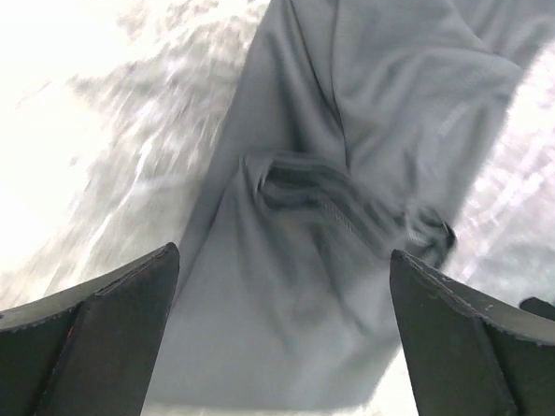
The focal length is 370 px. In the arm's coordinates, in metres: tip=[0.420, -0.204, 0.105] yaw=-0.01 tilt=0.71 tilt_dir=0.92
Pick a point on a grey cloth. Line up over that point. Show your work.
Grey cloth: pixel (366, 116)
Where the gripper would land: (224, 200)
Error right in the picture ≈ 0.084 m
Error up in the picture ≈ 0.049 m
Picture right, in the arm's axes = (cos(yaw), sin(yaw)) = (cos(-0.01), sin(-0.01)) = (1.000, -0.010)
Picture up, in the arm's axes = (-sin(yaw), cos(yaw)) = (0.010, 1.000)
Move = error right × picture right + error up × picture up = 0.084 × (1.000, -0.010) + 0.049 × (0.010, 1.000) = (0.084, 0.048) m
Target = tip + move = (0.420, -0.204) + (0.084, 0.048) = (0.504, -0.156) m
Distance to move = √(0.084² + 0.048²) = 0.097 m
Lined up before the move (within 0.02 m)? 0.097 ≥ 0.02, so no
